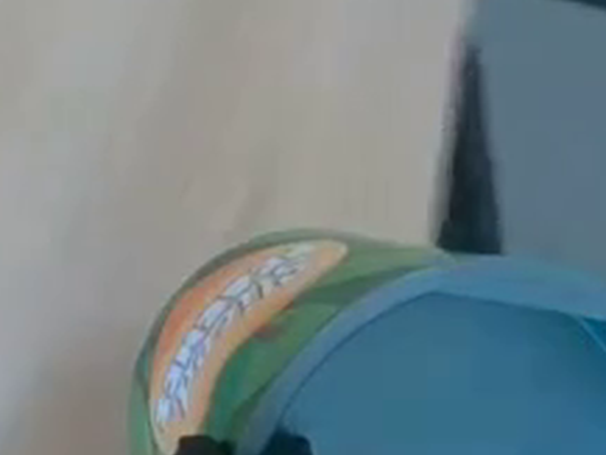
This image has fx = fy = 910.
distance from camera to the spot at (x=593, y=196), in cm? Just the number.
171.7
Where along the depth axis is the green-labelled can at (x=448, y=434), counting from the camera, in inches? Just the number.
5.1
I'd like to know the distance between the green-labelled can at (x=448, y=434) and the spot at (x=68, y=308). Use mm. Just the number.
93
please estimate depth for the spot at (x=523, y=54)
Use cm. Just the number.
173.9
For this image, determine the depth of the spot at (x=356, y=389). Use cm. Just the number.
12.2
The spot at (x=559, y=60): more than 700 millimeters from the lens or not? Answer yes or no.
yes
